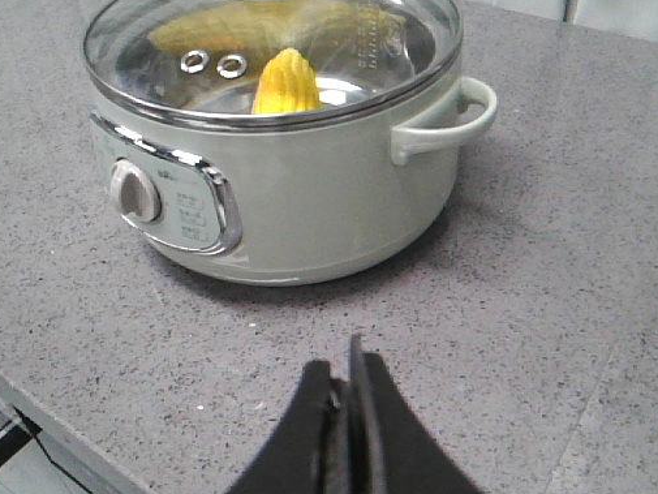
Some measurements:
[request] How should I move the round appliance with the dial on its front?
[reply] Unplug it, let it cool, and keep it level while holding it by its side handles.
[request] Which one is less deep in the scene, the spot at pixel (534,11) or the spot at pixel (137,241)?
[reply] The spot at pixel (137,241)
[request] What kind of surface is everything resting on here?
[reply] It is a grey, speckled countertop that looks like stone.
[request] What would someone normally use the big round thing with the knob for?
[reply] It is normally used for cooking food with electric heat.
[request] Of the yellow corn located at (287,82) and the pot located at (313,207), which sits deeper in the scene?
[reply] The yellow corn
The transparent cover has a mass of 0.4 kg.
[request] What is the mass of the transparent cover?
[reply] 0.4 kg
